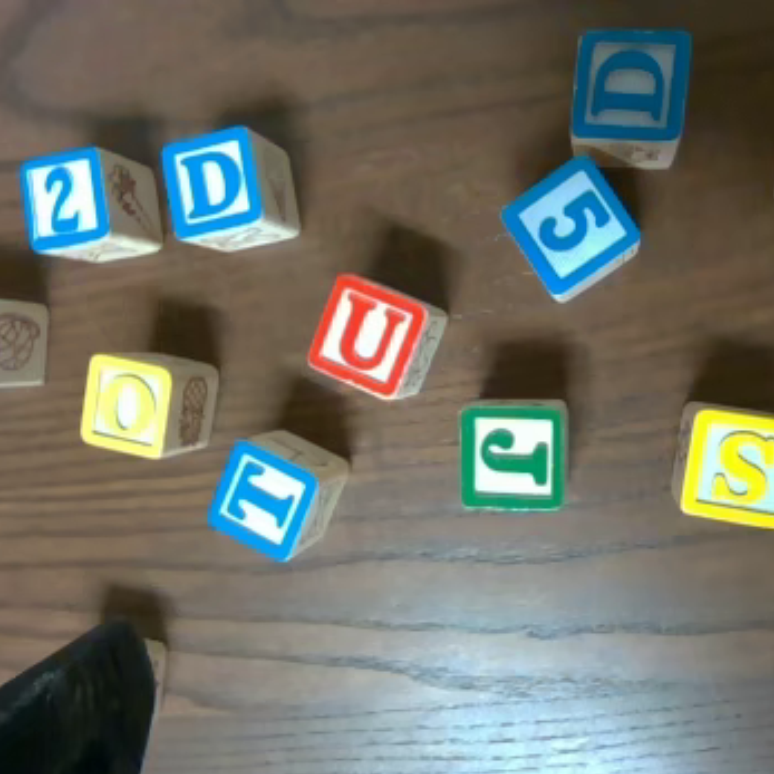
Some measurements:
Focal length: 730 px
For a grab at the centre of this view, which way should the robot correct to get the blue-framed cube @ x=636, y=63, left or right? right
Dragging the blue-framed cube @ x=636, y=63 to the right in the image: away from the centre or toward the centre? away from the centre
Looking at a transparency of this image from its reverse side, is the yellow cube @ x=739, y=444 to the left or right? left
